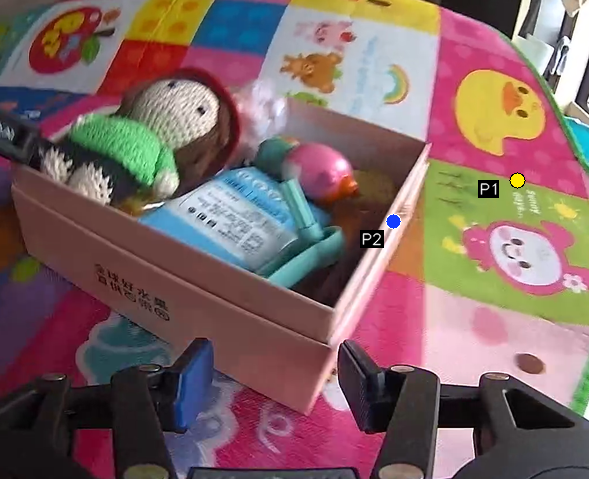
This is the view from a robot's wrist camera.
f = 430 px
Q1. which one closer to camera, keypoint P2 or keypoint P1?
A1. Pretty sure it's keypoint P2.

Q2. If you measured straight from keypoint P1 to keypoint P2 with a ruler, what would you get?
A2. ~27.3 cm

